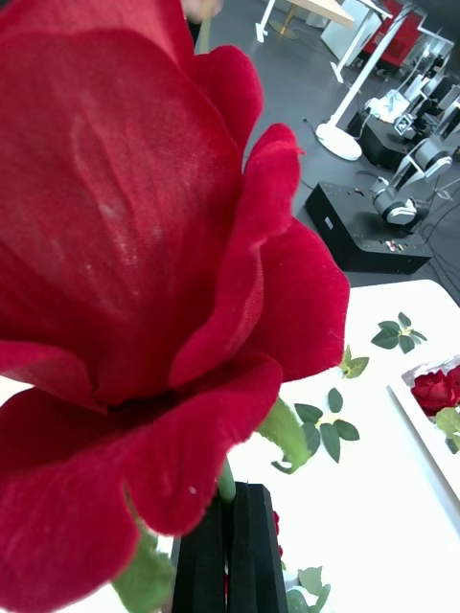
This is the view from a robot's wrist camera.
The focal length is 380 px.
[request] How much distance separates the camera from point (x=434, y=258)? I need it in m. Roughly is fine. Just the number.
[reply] 2.68
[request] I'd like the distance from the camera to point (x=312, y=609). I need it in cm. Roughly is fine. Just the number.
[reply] 42
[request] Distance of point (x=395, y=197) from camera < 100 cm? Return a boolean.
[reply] false
